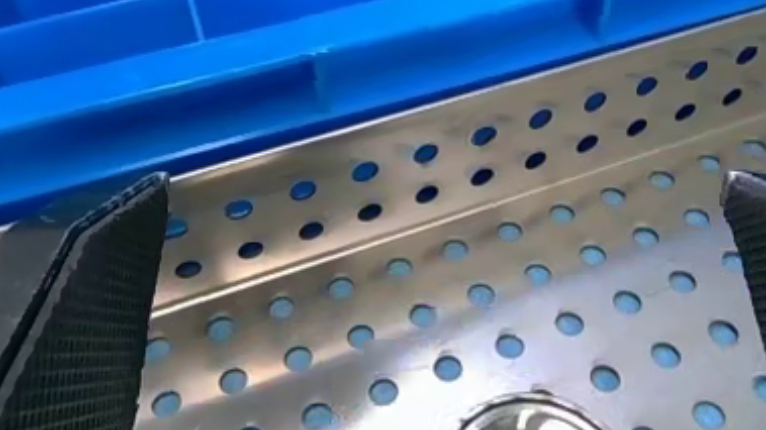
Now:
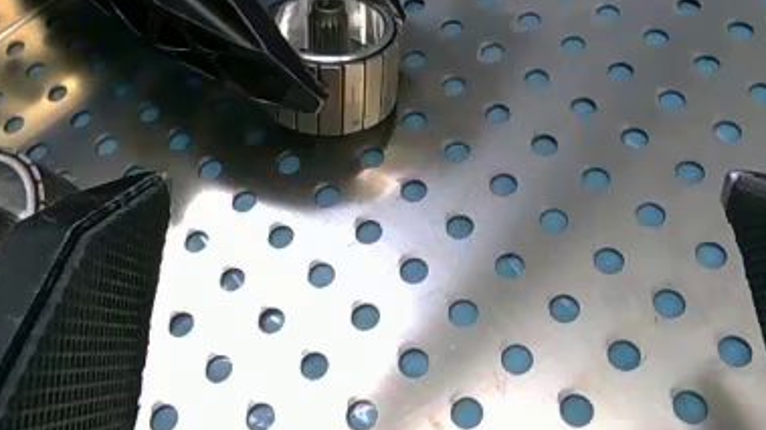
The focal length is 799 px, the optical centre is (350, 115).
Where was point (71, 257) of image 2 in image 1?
on the gripper
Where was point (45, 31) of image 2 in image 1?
out of view
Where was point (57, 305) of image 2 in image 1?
on the gripper
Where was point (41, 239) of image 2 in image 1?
on the gripper
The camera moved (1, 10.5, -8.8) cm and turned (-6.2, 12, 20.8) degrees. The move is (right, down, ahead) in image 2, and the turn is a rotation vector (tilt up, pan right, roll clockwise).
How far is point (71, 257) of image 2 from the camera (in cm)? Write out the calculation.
Same point in image 1: it moves with the camera, so can't triangulate
Depth ≈ 7.4 cm
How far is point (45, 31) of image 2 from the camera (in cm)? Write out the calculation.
Same point in image 1: out of view, so can't triangulate
Depth ≈ 25.4 cm
